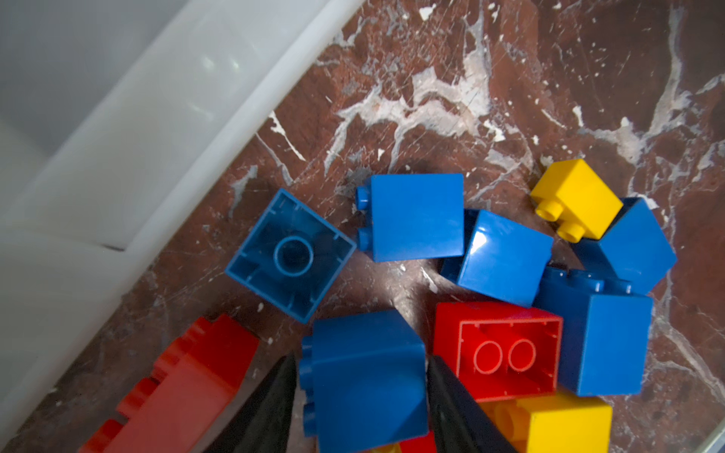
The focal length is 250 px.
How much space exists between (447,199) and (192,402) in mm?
107

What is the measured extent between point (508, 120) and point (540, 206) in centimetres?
4.1

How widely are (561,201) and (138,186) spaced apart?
0.15 metres

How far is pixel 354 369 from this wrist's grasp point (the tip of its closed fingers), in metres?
0.01

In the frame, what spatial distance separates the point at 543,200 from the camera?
120 millimetres

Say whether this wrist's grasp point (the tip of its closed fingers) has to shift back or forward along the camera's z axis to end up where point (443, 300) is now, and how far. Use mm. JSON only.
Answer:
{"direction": "forward", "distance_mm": 29}

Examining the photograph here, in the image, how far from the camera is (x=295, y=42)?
7.2cm

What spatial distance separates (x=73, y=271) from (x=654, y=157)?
0.807ft

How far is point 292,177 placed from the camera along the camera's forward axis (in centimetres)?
10.7

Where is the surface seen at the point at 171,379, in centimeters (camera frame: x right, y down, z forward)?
(-5.6, 4.3, 7.5)

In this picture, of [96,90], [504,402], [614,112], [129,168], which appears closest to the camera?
[129,168]

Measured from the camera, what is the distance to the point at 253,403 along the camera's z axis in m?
0.07

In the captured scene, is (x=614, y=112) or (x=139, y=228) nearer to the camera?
(x=139, y=228)

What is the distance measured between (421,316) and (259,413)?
0.08 meters

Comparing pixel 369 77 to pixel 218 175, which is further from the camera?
pixel 369 77

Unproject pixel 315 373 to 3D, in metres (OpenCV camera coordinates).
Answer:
(-0.015, 0.045, 0.083)

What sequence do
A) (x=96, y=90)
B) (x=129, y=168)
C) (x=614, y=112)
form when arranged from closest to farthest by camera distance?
(x=129, y=168) → (x=96, y=90) → (x=614, y=112)

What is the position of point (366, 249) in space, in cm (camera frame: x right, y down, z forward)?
(0.2, 0.9, 10.4)

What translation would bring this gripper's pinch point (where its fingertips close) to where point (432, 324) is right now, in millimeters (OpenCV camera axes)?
(35, -6, 28)

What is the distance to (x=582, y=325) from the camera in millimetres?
101

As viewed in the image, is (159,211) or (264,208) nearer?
(159,211)

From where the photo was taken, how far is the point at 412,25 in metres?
0.11

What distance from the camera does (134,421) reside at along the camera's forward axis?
0.242 feet

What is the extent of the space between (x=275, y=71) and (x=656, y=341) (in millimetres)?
235

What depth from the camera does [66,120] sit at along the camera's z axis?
89mm

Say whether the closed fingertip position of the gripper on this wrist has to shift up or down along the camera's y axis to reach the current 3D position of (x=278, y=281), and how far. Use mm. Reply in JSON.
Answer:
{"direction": "up", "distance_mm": 32}

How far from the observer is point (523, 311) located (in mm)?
110
